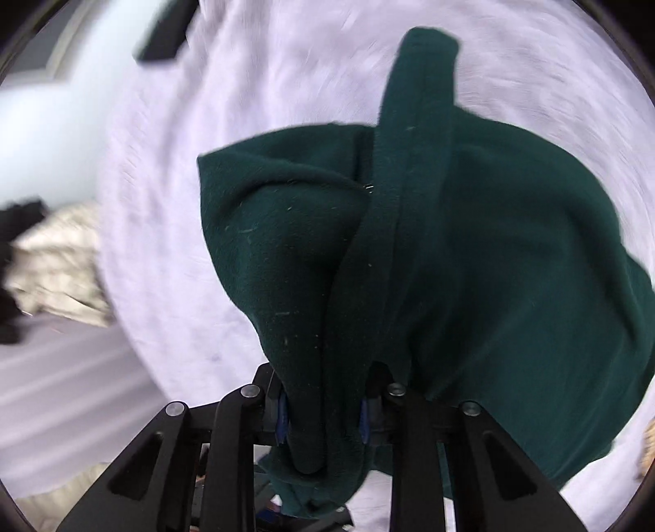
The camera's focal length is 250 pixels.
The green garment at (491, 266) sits 5.1 in from the camera.
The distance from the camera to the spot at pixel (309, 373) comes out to 3.6 in.
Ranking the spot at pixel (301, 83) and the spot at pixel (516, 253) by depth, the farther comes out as the spot at pixel (301, 83).
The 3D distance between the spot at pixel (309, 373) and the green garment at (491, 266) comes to 4.8 in.
